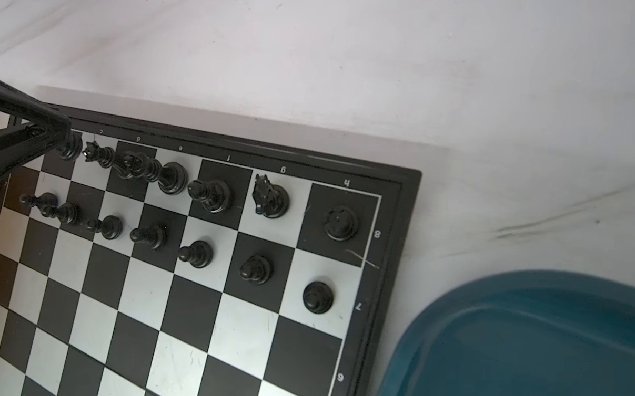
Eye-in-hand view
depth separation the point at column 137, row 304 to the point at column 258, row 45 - 3.4 cm
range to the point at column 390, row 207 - 19.2 cm
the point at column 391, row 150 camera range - 21.6 cm
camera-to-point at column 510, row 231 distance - 20.1 cm
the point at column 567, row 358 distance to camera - 18.5 cm
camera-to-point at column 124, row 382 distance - 20.1 cm
